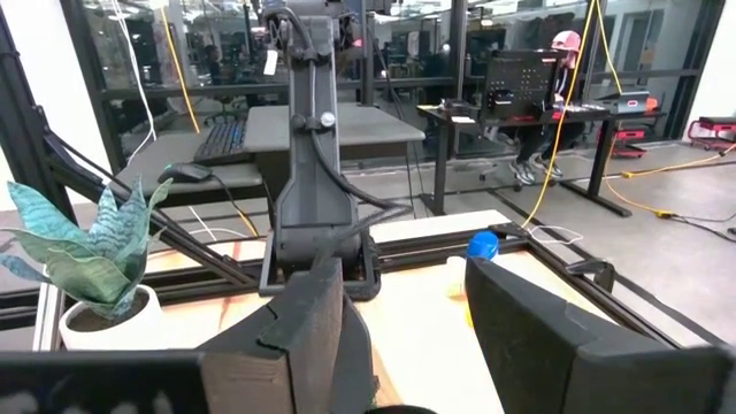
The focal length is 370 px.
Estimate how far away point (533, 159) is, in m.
3.04
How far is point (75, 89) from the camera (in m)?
2.85
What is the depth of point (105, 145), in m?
3.08
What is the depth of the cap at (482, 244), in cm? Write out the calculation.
True size ~ 4.2 cm
Edges: (469, 243), (499, 246)
Apparent size = sqrt((499 - 469)**2 + (246 - 243)**2) = 30 px
Depth = focal length * true size / apparent size = 370 * 4.2 / 30 = 51.8 cm
